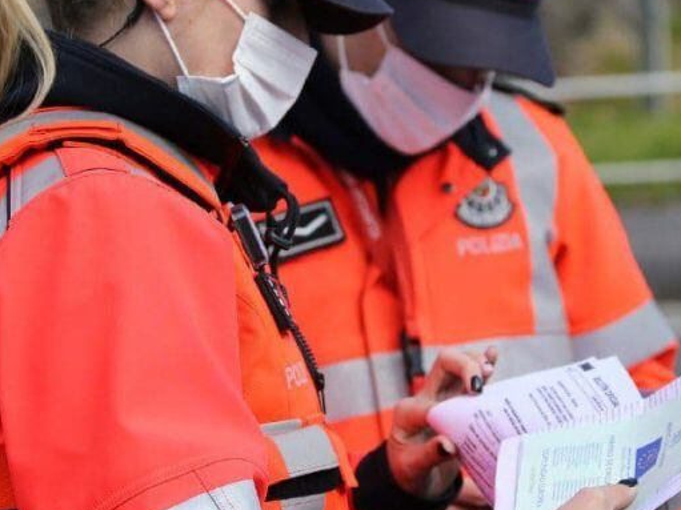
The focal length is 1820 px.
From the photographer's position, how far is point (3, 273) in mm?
1794

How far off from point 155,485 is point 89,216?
28 centimetres

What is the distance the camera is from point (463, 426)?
91.8 inches

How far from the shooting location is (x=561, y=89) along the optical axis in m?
12.2

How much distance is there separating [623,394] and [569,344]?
1.53 feet

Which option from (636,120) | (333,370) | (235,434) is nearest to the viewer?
(235,434)

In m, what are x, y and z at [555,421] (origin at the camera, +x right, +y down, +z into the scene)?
(0.27, 0.21, 2.26)

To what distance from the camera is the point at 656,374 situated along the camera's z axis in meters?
2.81

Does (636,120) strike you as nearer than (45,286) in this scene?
No

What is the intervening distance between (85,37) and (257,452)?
60 cm

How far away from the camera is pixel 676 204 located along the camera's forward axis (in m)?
13.9

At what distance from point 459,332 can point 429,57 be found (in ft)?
1.48

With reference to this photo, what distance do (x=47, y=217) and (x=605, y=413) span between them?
0.79 metres

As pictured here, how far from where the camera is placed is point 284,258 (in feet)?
8.58

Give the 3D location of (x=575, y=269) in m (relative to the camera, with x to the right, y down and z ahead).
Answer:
(0.36, 0.02, 2.78)

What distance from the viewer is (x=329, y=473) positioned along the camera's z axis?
203 centimetres

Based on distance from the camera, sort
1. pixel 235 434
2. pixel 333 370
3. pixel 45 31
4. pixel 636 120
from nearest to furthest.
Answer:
1. pixel 235 434
2. pixel 45 31
3. pixel 333 370
4. pixel 636 120

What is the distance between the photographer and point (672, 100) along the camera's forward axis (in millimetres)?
16150

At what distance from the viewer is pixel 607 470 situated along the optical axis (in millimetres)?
2134

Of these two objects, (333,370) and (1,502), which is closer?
(1,502)

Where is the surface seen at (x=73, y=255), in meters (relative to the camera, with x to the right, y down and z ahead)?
(-0.26, 0.00, 1.78)

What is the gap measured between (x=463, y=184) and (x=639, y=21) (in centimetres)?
1604
